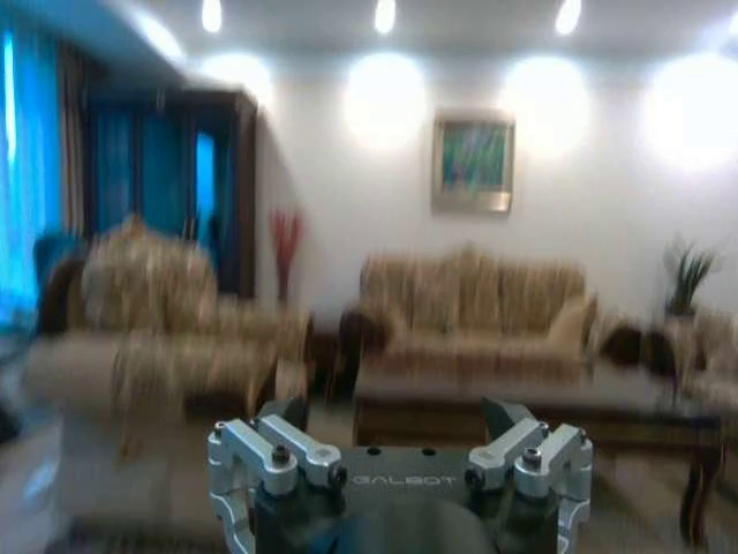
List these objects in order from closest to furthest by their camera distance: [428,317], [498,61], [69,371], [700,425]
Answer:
[69,371]
[700,425]
[428,317]
[498,61]

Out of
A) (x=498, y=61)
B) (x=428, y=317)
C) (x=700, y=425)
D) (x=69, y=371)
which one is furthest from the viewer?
(x=498, y=61)

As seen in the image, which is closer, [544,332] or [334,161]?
[544,332]

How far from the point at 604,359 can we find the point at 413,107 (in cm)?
236.5

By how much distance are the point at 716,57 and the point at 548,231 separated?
6.455ft

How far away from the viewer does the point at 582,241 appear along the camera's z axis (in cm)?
364.3

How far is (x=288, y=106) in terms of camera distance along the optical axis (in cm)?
374.9

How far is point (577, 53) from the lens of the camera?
3.591 meters

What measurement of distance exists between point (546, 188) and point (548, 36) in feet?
3.427

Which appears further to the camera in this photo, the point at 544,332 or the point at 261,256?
the point at 261,256

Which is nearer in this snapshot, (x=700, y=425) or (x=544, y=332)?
(x=700, y=425)

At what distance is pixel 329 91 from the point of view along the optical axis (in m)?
3.723

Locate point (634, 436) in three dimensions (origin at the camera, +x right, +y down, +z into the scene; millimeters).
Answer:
(1177, 543, 1670)

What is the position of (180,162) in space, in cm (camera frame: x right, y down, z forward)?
(-184.5, -81.7, 349.6)

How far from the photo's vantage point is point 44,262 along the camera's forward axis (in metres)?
2.629

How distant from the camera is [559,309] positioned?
3.327 metres

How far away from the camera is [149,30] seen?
3236 mm

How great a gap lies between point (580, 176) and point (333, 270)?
99.61 inches

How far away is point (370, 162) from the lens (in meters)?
3.724

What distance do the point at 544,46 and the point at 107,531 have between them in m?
4.275

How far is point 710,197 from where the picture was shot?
355.9cm

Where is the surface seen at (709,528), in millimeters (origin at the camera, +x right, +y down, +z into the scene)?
(1682, 948, 1855)

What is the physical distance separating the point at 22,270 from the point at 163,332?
241.6 centimetres
